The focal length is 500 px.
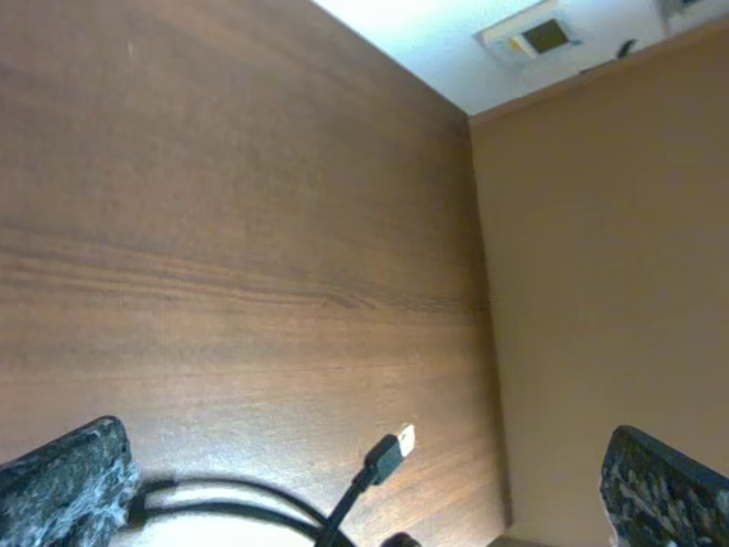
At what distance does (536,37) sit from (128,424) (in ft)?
2.568

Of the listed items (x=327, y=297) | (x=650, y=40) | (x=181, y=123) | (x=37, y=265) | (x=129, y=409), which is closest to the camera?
(x=37, y=265)

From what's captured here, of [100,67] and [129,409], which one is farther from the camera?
[100,67]

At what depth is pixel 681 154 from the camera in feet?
2.607

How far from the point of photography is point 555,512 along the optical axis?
0.848 metres

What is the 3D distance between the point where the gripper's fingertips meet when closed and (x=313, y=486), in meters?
0.484

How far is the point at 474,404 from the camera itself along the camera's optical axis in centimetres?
83.9

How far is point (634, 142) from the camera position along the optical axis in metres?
0.841

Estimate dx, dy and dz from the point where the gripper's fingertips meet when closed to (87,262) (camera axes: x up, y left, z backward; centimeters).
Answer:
(4.3, 22.0, -29.7)

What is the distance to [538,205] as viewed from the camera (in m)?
0.931

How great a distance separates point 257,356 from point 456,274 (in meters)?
0.462

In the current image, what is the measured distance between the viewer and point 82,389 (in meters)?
0.375

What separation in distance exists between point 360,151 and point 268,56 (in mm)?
180

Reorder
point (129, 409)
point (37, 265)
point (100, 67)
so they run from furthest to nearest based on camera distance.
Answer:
point (100, 67) > point (129, 409) > point (37, 265)

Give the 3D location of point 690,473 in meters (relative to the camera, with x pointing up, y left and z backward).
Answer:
(-0.030, -0.049, -0.073)

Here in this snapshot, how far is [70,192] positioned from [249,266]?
0.583ft

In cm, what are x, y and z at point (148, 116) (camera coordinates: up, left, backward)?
(14.4, 19.8, -45.4)

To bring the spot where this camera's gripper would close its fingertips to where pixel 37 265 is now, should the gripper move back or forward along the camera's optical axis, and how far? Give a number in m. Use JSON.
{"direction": "forward", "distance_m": 0.269}

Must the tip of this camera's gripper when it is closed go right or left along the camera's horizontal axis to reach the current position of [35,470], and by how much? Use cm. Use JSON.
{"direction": "left", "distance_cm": 4.8}

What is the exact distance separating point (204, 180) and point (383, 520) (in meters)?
0.457

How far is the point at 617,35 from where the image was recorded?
2.628 feet

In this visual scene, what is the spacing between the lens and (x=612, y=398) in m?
0.813

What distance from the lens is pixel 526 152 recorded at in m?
0.959

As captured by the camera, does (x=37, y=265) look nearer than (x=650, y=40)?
Yes

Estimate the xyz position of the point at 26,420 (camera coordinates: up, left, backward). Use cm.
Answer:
(-10.1, 23.4, -34.3)

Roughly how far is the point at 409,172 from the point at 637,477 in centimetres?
74.3

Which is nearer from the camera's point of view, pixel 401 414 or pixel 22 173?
pixel 22 173
